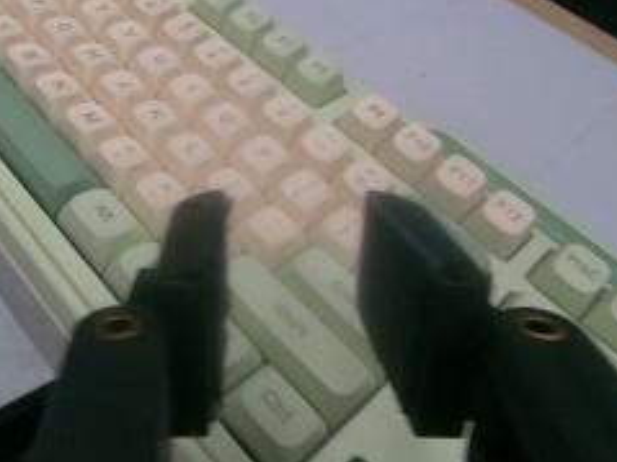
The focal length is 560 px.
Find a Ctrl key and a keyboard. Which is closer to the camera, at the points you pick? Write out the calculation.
Ctrl key: at (272, 419), depth ≈ 12.8 cm
Keyboard: at (104, 86), depth ≈ 19.1 cm
Comparison: 12.8 < 19.1
Answer: Ctrl key
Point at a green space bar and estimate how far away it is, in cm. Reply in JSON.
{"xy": [47, 163], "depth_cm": 16.5}
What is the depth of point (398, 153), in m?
0.19
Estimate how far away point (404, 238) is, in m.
0.09
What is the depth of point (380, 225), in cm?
9.6
